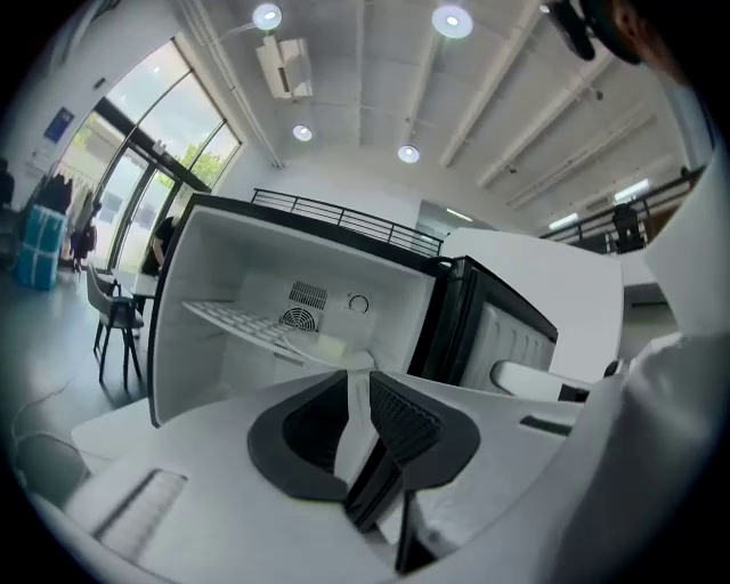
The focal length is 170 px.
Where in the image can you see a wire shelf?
(240, 322)

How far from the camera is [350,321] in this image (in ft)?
1.29

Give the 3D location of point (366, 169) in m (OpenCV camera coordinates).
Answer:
(0.070, -3.403, 4.317)

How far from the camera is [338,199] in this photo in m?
4.34

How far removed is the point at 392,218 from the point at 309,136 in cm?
306.0

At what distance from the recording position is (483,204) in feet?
14.51

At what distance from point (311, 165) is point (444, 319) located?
18.626 feet

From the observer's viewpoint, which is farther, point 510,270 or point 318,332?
point 510,270

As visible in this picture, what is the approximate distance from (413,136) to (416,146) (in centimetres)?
33.9

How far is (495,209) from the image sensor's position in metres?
4.43

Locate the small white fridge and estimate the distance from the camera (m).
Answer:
(217,274), 0.277 m

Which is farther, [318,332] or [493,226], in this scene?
[493,226]

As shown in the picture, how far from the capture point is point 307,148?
165.12 inches

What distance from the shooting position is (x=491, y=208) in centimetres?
442.9

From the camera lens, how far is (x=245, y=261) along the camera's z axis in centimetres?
35.1

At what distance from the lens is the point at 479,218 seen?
4.45 metres

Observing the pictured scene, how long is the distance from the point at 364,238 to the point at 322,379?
15.9 centimetres

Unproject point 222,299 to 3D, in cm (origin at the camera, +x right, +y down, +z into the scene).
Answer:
(-30.6, 2.3, 31.2)

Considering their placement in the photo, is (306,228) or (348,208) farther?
(348,208)
